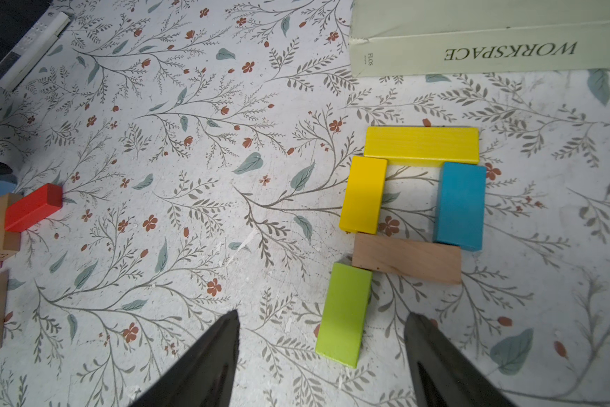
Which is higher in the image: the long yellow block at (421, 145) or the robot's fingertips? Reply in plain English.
The long yellow block at (421, 145) is higher in the image.
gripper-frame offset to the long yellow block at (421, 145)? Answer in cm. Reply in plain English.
The gripper-frame move from the fingertips to the long yellow block at (421, 145) is 7.9 cm right, 3.4 cm up and 13.2 cm forward.
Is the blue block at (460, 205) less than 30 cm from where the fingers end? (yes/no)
yes
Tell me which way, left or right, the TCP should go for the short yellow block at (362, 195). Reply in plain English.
Relative to the end effector, the short yellow block at (362, 195) falls on the right.
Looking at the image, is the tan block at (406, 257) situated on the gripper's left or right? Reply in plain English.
With respect to the fingers, the tan block at (406, 257) is located on the right.
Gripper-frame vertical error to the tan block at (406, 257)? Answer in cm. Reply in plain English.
The up/down offset of the tan block at (406, 257) from the tool axis, in the gripper frame, is 2.9 cm down.
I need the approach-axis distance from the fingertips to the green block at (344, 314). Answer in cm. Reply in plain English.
Ignoring sideways offset, the green block at (344, 314) is ahead of the fingertips along the gripper's axis by 5.3 cm.
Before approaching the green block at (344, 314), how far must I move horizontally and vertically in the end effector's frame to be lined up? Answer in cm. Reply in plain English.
The sideways and vertical offset from the gripper's axis to the green block at (344, 314) is 1.4 cm right and 6.1 cm down.
